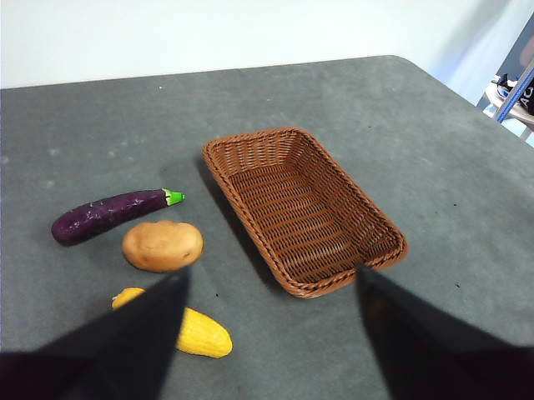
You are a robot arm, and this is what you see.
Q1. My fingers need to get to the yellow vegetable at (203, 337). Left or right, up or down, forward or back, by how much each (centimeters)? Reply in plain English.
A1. The gripper-frame move from the fingertips to the yellow vegetable at (203, 337) is 7.2 centimeters to the left, 19.6 centimeters down and 20.1 centimeters forward.

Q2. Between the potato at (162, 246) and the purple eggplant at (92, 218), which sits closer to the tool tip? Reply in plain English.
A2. The hand is nearer to either the potato at (162, 246) or the purple eggplant at (92, 218), and that one is the potato.

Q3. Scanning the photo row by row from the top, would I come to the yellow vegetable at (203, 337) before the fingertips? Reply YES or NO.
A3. NO.

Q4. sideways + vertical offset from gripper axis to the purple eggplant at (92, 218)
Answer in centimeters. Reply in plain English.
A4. The sideways and vertical offset from the gripper's axis to the purple eggplant at (92, 218) is 22.2 centimeters to the left and 11.2 centimeters down.

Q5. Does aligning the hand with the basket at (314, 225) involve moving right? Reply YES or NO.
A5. YES

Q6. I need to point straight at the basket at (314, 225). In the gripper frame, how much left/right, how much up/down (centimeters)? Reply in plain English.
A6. To line the gripper up with the basket at (314, 225) in its own frame, it should move 6.1 centimeters to the right and 16.3 centimeters down.

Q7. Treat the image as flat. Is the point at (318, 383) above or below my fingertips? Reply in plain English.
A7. In the image, the point at (318, 383) is below the fingertips.

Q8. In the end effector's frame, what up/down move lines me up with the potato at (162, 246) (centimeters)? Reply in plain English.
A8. The TCP, moving up or down in the end effector's frame to center on the potato at (162, 246), needs to go 13.0 centimeters down.

